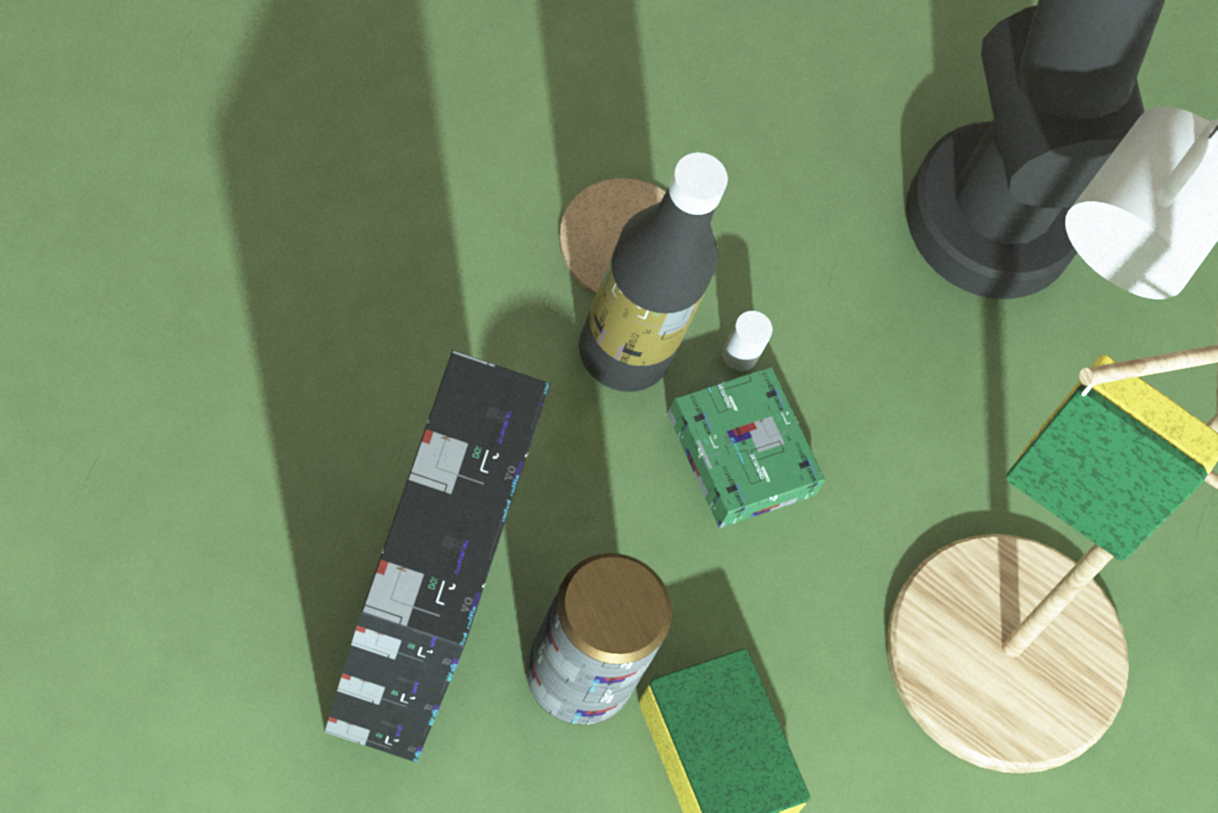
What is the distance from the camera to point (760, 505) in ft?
5.81

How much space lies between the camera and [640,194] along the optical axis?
1861mm

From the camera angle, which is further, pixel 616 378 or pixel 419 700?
pixel 616 378

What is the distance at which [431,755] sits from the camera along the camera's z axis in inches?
66.49

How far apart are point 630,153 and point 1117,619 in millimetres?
433

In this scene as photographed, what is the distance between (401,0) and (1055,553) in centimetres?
55.8

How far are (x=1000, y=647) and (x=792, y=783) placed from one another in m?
0.18

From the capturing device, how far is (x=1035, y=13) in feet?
5.50

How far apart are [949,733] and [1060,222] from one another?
0.36 metres

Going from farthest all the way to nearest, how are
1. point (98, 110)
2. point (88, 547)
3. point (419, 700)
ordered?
point (98, 110) → point (88, 547) → point (419, 700)

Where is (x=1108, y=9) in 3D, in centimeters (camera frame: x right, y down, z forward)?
(27.6, -22.0, 159.2)

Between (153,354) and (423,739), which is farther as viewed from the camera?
(153,354)

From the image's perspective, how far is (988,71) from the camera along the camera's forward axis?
1.77 m

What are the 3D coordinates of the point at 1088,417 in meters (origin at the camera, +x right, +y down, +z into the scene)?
(0.215, 0.005, 1.289)

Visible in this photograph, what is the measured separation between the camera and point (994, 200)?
5.981 ft

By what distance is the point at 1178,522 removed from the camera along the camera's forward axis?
1.84m

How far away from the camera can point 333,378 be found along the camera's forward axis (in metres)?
1.77
